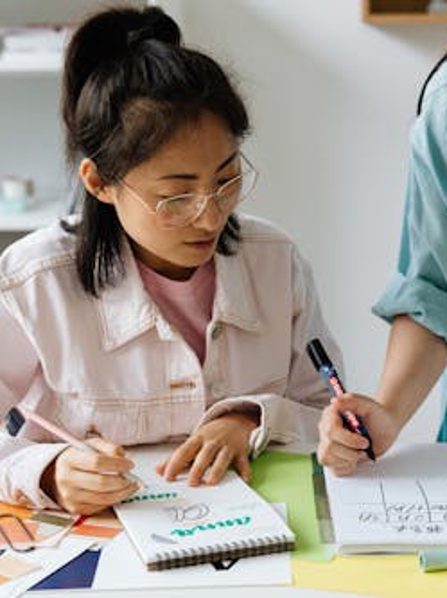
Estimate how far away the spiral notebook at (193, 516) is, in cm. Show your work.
Opposite edges: (123, 527), (271, 505)
Real span ~ 14.6 cm
Apparent span = sqrt((271 - 123)**2 + (527 - 505)**2) = 150 px
Focal length ~ 1130 px
Distance from the camera = focal length * real span / apparent span = 1130 * 14.6 / 150 = 110.0 cm
